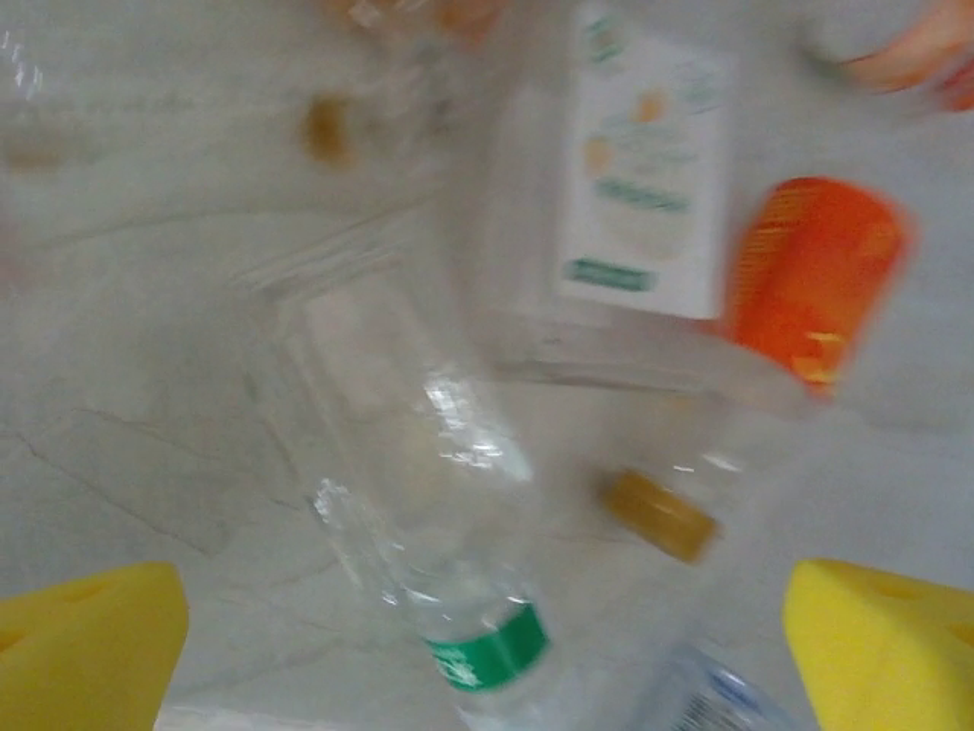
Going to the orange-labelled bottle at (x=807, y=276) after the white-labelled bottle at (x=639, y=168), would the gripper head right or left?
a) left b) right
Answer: b
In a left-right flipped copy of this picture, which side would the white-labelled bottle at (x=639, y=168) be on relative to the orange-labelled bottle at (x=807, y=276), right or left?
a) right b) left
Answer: a
